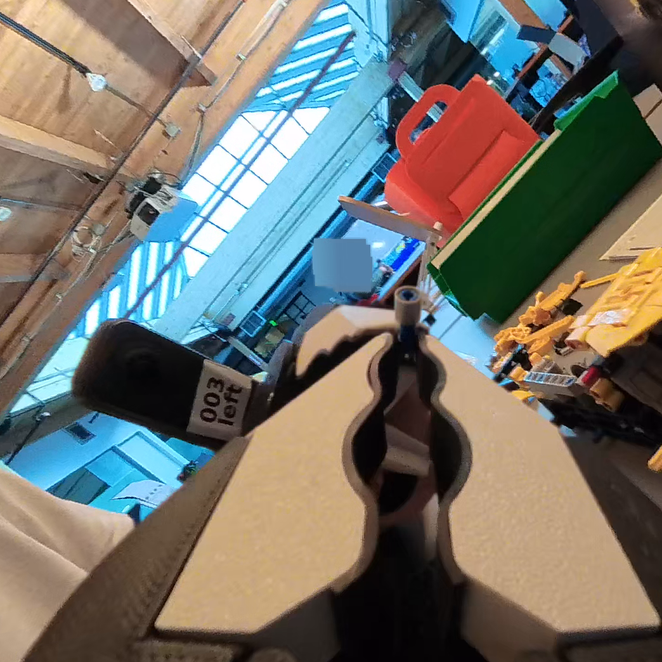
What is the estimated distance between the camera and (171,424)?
0.268 metres

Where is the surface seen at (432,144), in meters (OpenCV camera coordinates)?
(0.231, -0.376, 1.109)

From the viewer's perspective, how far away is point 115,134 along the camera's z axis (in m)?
5.123

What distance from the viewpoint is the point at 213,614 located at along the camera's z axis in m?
0.065

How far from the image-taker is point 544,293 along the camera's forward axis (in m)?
0.492

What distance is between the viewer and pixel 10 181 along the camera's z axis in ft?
15.032

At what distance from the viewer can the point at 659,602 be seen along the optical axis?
0.184 feet

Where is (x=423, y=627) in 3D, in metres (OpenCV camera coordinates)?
(0.048, 0.150, 0.233)

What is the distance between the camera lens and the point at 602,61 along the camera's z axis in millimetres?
1054

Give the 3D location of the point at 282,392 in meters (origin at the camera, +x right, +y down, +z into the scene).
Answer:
(-0.020, 0.033, 0.250)

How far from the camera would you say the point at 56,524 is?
408 mm

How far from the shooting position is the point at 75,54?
4.226 meters
